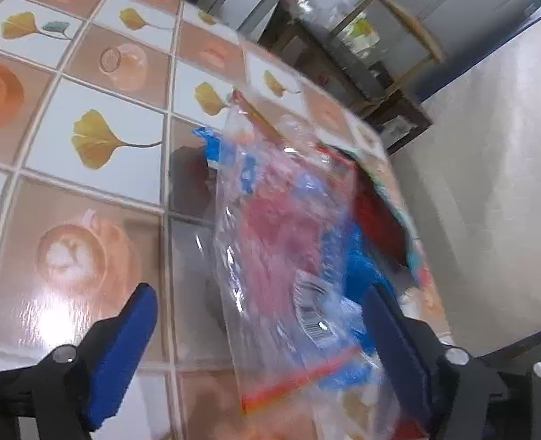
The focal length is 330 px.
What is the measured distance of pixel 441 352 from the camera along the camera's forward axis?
0.252 ft

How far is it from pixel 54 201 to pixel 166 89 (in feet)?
0.534

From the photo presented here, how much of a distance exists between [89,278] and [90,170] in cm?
7.3

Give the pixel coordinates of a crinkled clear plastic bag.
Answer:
[288, 263]

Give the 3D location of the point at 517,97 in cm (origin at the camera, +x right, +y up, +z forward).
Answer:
(141.6, 67.6, 139.7)

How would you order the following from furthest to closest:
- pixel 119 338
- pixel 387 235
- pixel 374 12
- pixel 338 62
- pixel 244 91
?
pixel 374 12, pixel 338 62, pixel 244 91, pixel 387 235, pixel 119 338

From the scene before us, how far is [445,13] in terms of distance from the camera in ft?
4.754

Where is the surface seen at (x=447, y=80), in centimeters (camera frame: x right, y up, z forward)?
(115.5, 88.3, 177.8)

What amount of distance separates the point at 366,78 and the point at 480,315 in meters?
1.231

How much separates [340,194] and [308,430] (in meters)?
0.164

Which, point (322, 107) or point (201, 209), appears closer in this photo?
point (201, 209)

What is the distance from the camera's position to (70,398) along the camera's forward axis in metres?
0.057

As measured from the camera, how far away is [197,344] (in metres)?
0.181

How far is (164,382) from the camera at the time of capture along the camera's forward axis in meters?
0.156

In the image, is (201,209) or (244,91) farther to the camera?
(244,91)

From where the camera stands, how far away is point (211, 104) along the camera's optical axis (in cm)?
31.0

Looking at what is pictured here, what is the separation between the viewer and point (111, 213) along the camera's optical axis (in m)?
0.185

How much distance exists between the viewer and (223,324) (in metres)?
0.199
